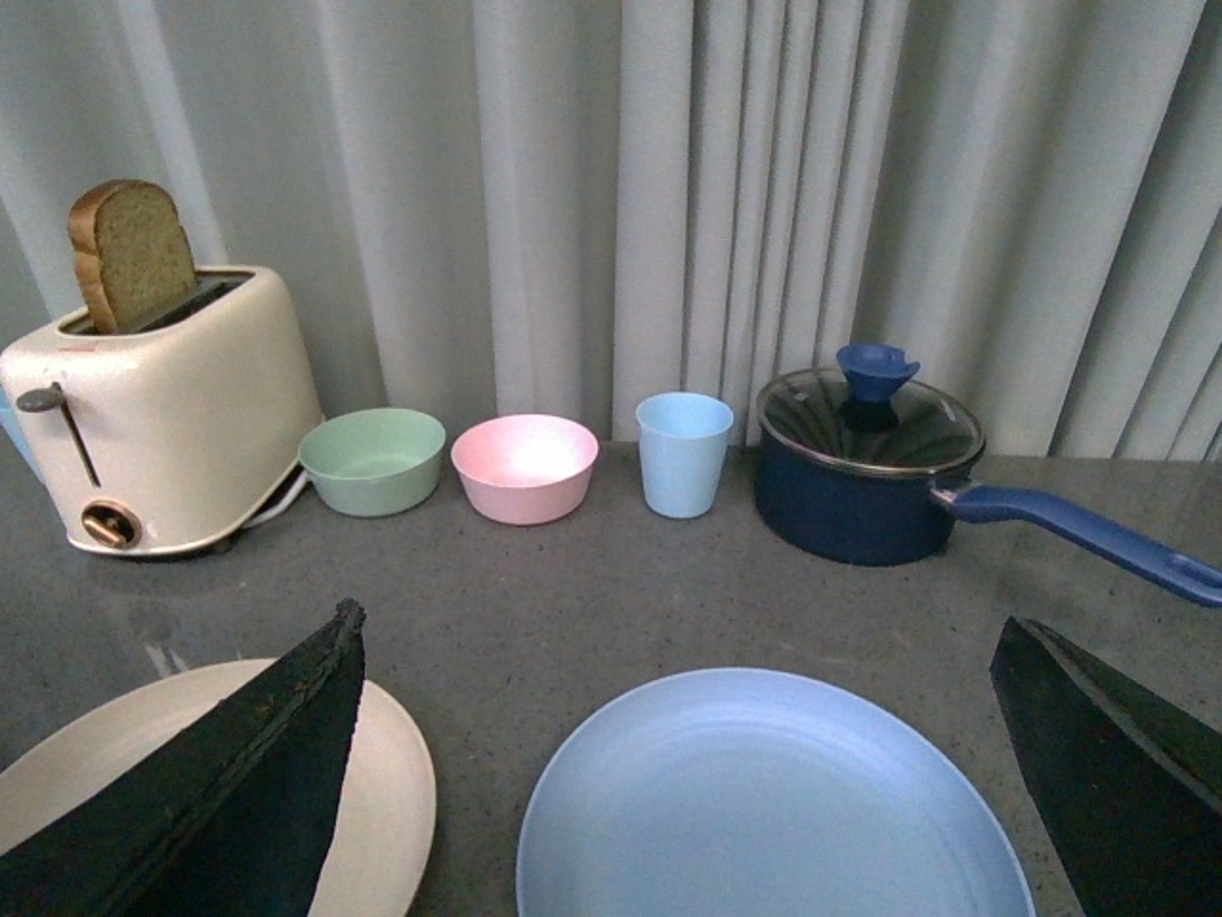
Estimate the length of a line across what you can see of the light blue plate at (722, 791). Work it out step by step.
Physical span ≈ 21.1 cm
Opposite edges: (535, 792), (976, 792)
Span in pixels = 976 - 535 = 441 px
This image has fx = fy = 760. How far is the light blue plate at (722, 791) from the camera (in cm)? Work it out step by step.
Distance = focal length × physical span / span in pixels = 760 × 21.1 / 441 = 36.4 cm
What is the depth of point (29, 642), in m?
0.48
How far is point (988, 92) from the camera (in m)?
0.54
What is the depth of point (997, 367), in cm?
68.1
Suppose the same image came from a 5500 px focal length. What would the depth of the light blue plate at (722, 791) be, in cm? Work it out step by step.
Distance = focal length × physical span / span in pixels = 5500 × 21.1 / 441 = 263.2 cm
